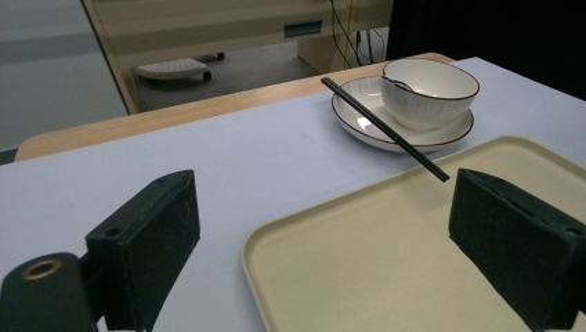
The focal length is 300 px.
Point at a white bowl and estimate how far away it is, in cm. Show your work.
Location: (426, 107)
Edges: (383, 92), (472, 98)
Apparent size = √((472 − 383)² + (98 − 92)²) = 89 px
Actual size ≈ 9.7 cm
Distance = focal length × actual size / apparent size = 300 × 9.7 / 89 = 32.7 cm
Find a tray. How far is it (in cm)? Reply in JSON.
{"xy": [357, 266], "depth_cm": 24.9}
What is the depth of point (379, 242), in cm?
26.7
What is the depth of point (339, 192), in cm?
31.7
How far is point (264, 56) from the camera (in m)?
2.175
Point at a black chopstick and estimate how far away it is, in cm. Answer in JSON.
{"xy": [326, 79], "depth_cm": 43.6}
